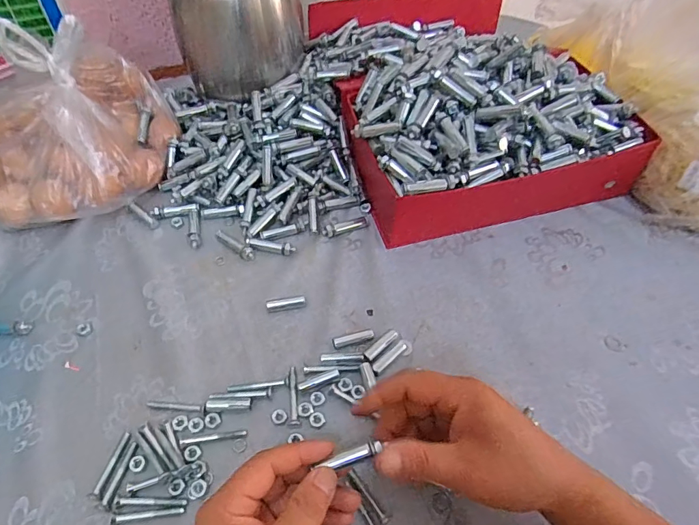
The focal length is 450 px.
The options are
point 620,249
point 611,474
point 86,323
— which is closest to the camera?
point 611,474

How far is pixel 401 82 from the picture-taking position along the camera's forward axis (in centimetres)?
49.1

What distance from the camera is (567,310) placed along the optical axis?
0.465m

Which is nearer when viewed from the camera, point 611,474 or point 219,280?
point 611,474

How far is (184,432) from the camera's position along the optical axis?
1.212ft

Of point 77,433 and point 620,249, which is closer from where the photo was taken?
point 77,433

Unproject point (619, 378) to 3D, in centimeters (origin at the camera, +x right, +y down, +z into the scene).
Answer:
(24.3, 10.7, 41.7)

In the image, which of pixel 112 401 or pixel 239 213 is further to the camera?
pixel 239 213

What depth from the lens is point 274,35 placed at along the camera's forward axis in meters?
0.574

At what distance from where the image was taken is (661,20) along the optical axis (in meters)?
0.539

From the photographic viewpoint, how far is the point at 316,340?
43.3 centimetres

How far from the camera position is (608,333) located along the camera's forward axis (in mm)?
449

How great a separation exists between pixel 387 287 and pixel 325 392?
0.133 meters

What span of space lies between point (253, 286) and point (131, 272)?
134 millimetres

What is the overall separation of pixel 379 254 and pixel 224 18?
334 mm

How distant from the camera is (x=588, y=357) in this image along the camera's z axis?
1.414ft

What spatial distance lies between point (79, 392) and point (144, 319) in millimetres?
88

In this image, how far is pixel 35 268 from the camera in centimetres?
47.7

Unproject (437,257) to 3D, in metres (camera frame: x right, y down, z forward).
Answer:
(0.095, -0.003, 0.507)

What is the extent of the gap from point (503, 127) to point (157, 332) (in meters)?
0.399

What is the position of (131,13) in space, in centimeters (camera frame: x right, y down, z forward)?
(-31.4, -35.3, 65.7)

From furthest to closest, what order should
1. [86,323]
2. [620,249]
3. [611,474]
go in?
[620,249], [86,323], [611,474]

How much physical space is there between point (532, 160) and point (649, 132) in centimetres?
14.7
